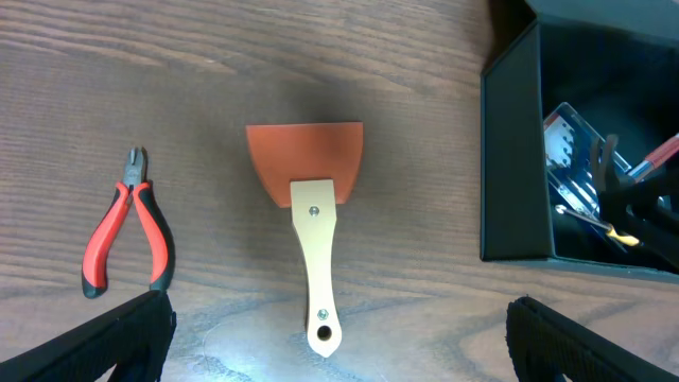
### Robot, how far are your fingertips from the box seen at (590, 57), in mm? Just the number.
323

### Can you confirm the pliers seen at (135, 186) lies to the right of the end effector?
No.

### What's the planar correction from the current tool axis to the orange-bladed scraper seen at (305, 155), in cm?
left by 3.0 / down by 2.4

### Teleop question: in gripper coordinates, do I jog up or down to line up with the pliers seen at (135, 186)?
down

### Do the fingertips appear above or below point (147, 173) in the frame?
Below.

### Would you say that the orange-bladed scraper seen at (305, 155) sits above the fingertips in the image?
Yes.

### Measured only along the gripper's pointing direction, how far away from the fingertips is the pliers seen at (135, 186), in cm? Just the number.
15.8

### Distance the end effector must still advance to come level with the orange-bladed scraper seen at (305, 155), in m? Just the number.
0.192

